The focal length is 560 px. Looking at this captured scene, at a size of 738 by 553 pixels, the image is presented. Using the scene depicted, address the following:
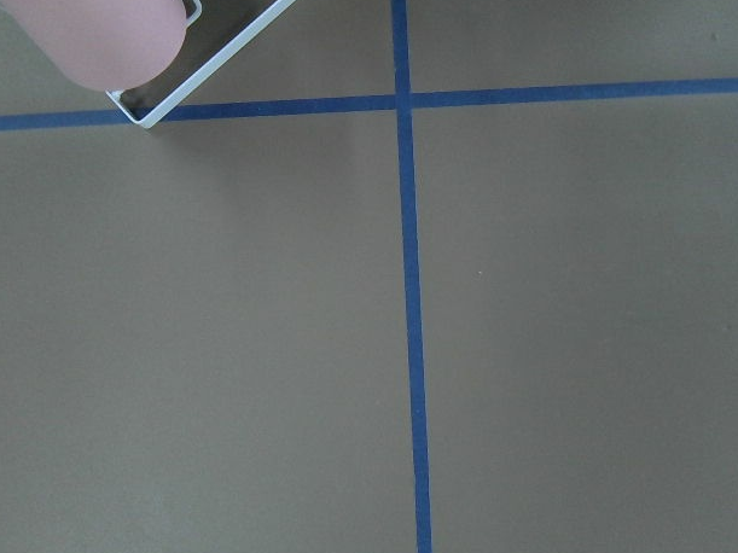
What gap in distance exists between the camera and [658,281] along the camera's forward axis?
36.8 cm

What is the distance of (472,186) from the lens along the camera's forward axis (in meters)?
0.370

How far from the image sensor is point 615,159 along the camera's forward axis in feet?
1.205

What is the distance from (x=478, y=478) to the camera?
0.373 m

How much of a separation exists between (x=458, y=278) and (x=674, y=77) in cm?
19.2

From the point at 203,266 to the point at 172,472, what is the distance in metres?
0.141

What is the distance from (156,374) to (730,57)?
43.2 cm

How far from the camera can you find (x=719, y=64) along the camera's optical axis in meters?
0.365

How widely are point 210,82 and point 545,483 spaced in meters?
0.346

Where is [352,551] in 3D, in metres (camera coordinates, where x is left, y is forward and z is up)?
(0.011, 0.375, -0.185)

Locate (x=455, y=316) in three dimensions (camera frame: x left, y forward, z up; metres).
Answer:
(-0.058, 0.371, -0.027)

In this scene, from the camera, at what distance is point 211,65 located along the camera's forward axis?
1.193ft

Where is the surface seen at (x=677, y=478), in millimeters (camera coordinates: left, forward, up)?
(-206, 371, -135)

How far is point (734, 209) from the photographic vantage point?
14.42 inches

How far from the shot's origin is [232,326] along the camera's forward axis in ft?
1.228

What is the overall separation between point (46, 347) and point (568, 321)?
0.348 m

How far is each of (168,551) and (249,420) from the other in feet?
0.345

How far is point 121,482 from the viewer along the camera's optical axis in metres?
0.378
